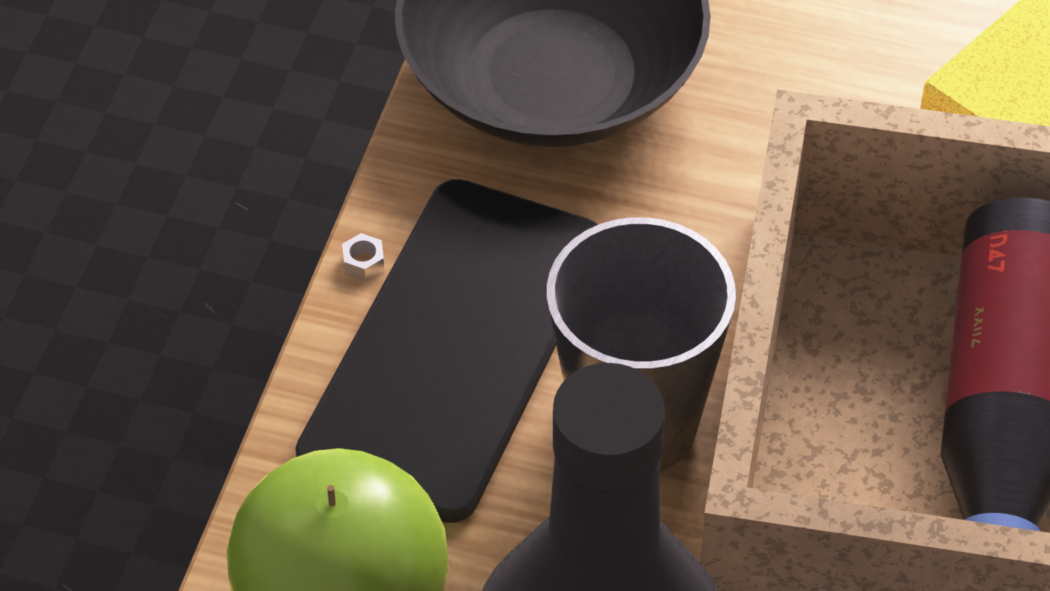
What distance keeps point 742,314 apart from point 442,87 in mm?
205

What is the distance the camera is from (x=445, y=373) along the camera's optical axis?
1154 millimetres

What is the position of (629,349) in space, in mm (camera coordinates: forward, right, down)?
(1149, 41, 21)

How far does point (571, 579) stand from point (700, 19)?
44.4 centimetres

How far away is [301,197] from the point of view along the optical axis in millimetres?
2211

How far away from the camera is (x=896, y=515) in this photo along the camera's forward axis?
103.5 centimetres

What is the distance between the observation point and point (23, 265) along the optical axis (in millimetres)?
2173

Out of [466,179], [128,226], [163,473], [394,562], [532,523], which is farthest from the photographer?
[128,226]

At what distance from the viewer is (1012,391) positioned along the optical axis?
1082 mm

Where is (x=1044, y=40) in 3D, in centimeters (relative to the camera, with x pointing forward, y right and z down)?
(121.8, 21.5, -10.5)

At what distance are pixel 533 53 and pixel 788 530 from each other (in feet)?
1.002

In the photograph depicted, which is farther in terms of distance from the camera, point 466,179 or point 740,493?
point 466,179

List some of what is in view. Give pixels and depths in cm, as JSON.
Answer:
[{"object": "bottle", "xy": [1001, 367], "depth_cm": 108.8}, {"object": "phone", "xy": [451, 344], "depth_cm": 116.3}]

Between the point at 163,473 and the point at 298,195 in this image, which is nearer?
the point at 163,473

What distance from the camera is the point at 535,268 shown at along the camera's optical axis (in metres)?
1.185

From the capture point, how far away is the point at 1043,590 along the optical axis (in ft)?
3.400

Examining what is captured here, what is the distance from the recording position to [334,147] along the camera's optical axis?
7.352ft

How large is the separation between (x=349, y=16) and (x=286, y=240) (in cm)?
22.8
